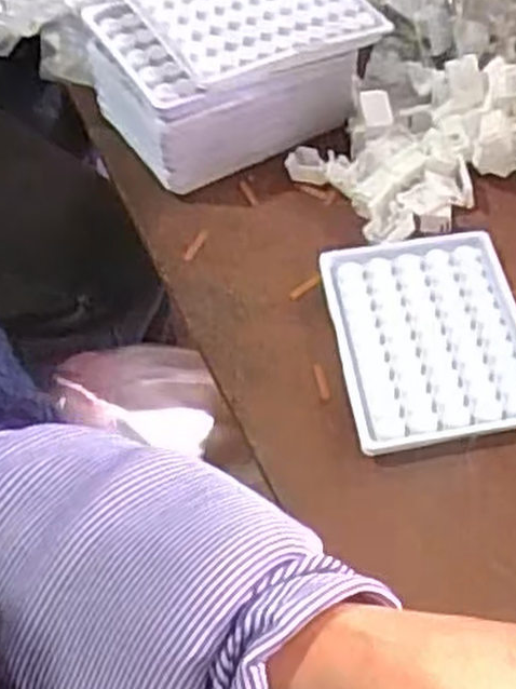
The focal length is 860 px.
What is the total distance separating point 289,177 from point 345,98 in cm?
6.2

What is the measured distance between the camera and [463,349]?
1.401 feet

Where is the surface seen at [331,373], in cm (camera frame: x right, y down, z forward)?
(3.9, 1.5, 43.4)

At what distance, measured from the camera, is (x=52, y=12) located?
0.549 meters

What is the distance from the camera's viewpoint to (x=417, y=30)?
0.568 m

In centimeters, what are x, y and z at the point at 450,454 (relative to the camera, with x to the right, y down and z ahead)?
(9.2, 5.2, 39.6)

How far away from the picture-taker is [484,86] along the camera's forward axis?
517 mm

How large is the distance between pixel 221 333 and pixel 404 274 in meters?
0.103

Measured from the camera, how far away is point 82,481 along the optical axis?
29.4 cm

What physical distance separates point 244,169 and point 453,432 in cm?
23.0

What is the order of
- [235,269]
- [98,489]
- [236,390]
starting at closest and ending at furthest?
[98,489] → [236,390] → [235,269]

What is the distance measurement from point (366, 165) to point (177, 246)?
121mm

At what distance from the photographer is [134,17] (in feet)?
1.749

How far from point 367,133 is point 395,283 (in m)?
0.117

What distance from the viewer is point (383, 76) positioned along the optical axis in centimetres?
58.0

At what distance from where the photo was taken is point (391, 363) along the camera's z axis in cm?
42.7

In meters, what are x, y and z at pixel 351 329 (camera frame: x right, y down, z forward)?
(0.050, -0.007, 0.447)

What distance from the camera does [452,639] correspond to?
0.226m

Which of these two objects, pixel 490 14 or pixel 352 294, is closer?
pixel 352 294

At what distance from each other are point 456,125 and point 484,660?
377 millimetres

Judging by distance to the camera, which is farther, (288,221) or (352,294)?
(288,221)

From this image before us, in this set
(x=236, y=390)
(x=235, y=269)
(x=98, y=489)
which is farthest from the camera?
(x=235, y=269)
